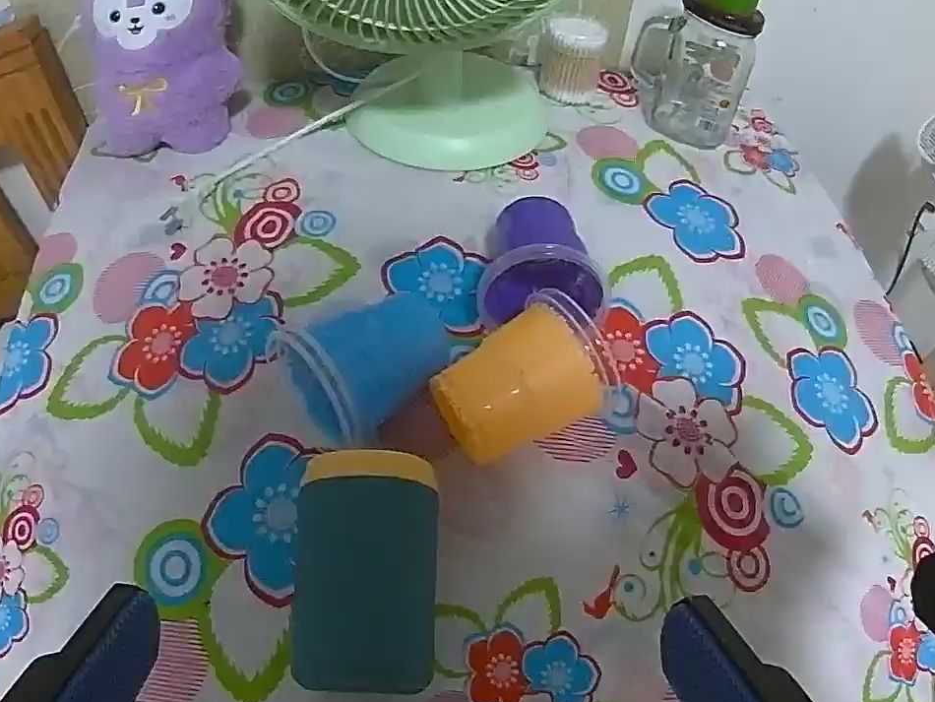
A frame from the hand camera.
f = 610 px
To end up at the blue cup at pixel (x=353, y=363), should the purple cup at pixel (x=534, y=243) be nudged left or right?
Left

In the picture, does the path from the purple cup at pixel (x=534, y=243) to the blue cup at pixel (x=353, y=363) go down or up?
Down

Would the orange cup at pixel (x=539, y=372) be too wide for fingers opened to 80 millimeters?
No

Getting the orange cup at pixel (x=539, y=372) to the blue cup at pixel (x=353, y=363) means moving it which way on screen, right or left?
Left

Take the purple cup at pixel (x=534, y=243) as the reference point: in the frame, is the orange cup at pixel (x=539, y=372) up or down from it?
Down

